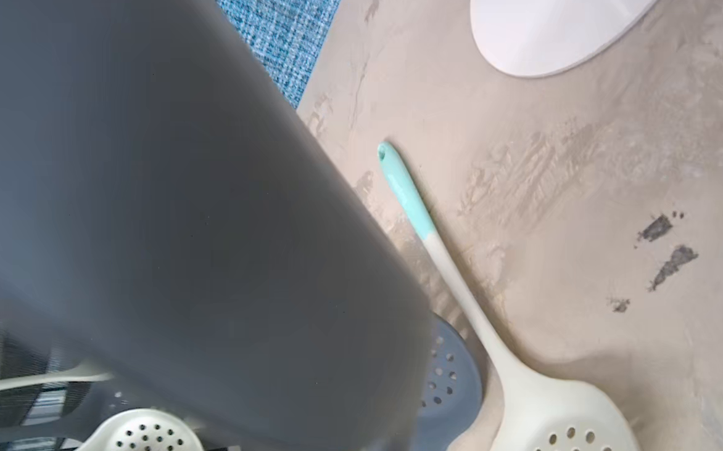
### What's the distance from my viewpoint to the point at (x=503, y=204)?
27.0cm

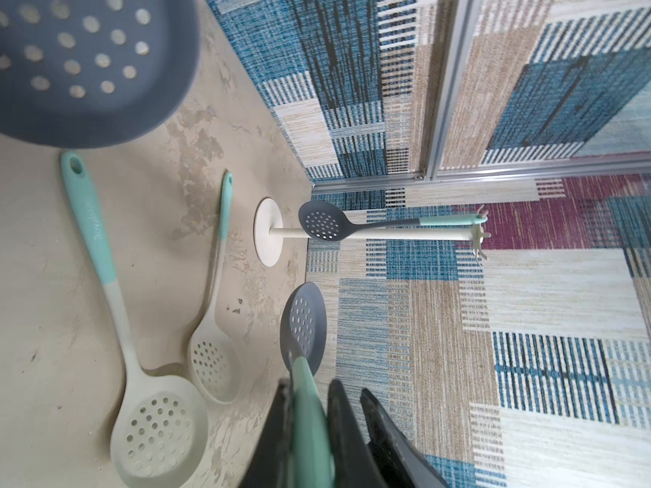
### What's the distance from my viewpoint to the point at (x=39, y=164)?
20.3cm

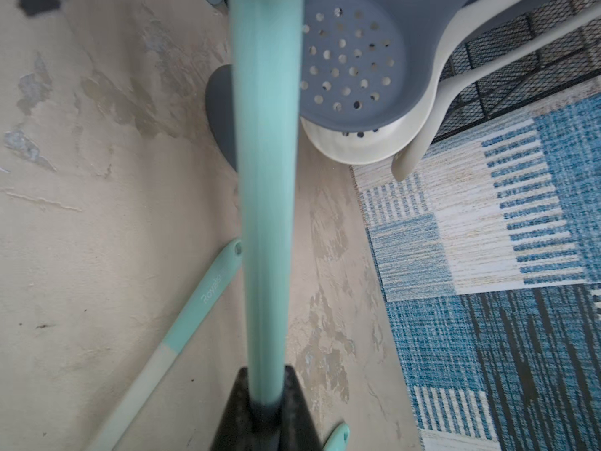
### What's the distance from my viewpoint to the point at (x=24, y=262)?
13.8cm

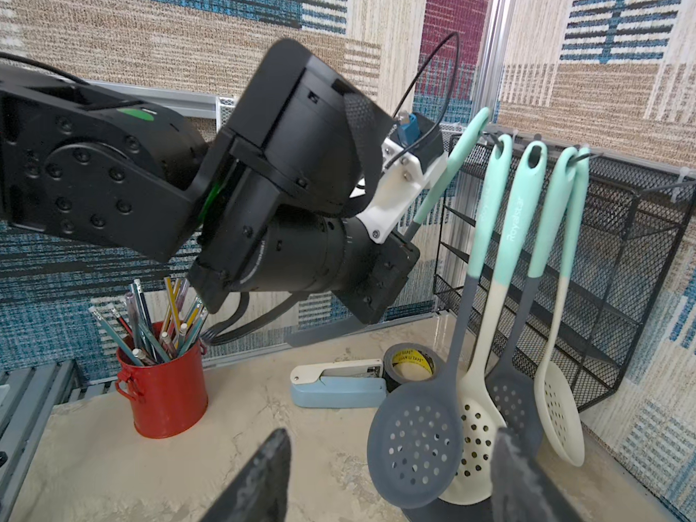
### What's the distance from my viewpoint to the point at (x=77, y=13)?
45.9cm

